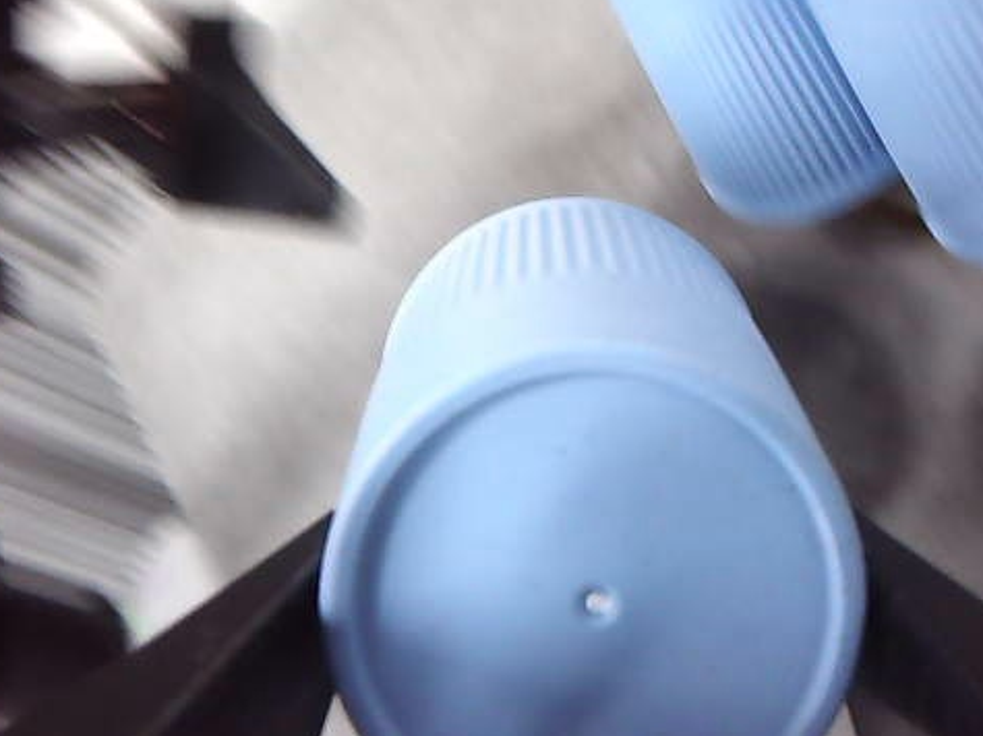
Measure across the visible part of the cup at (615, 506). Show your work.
True size ≈ 4.7 cm
Endpoints: (340, 506), (847, 506)
Size in the image = 847 − 340 = 507 px
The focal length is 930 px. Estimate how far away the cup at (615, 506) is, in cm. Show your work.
Depth = focal length × true size / size in the image = 930 × 4.7 / 507 = 8.6 cm
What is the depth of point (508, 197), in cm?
48.1
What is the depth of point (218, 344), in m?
0.608
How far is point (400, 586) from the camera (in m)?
0.086
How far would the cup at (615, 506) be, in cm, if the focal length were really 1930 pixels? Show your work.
Depth = focal length × true size / size in the image = 1930 × 4.7 / 507 = 17.9 cm
